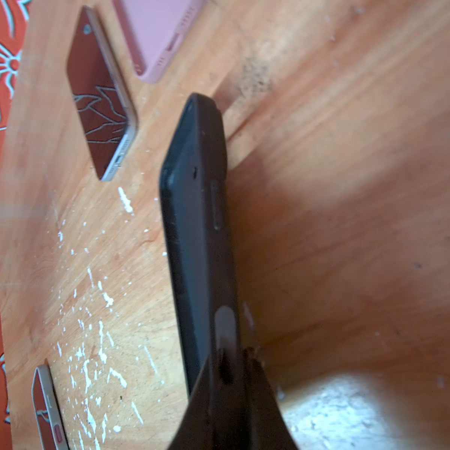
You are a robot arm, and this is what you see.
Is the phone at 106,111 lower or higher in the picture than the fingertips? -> higher
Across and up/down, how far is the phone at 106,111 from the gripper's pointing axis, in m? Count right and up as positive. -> [-0.101, 0.067]
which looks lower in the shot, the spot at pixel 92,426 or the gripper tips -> the spot at pixel 92,426
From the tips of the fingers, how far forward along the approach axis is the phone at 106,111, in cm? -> 16.2
